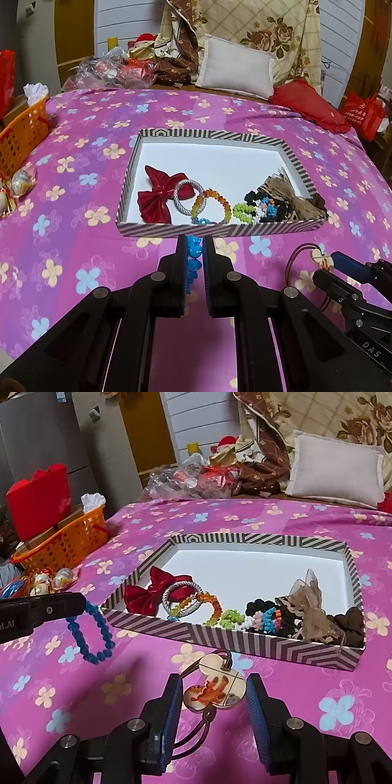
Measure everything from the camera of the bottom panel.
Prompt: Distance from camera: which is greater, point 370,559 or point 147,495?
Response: Point 147,495.

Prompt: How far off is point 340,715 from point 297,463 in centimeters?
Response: 98 centimeters.

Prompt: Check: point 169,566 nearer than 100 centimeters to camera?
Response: Yep.

